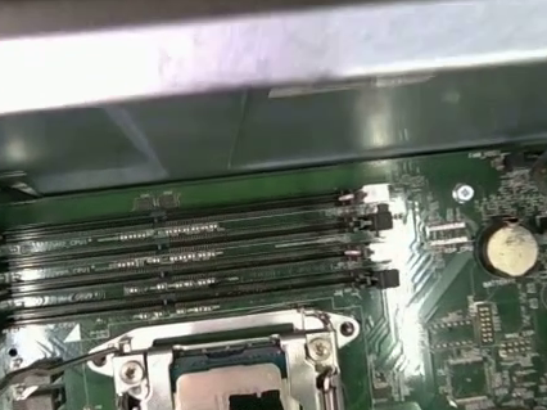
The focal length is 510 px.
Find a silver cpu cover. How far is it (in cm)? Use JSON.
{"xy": [176, 372], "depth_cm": 18.7}
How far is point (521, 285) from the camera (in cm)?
19.8
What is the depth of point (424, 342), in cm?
19.6
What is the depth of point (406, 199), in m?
0.197
